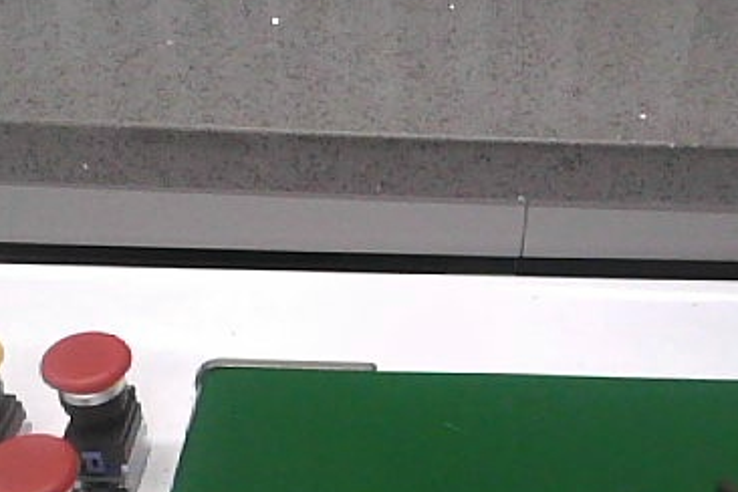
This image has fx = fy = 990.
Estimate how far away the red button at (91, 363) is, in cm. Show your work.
Actual span ≈ 3.7 cm
Endpoints: (41, 363), (130, 363)
Span in the image = 130 - 41 = 89 px
Depth = focal length · actual span / span in the image = 990 · 3.7 / 89 = 41.2 cm
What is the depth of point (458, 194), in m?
0.579
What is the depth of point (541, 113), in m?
0.573
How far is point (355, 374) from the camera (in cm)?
43.7
